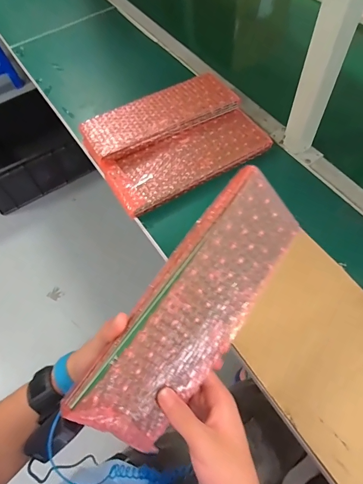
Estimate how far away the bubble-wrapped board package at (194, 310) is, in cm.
33.2
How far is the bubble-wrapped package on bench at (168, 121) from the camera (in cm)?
60.1
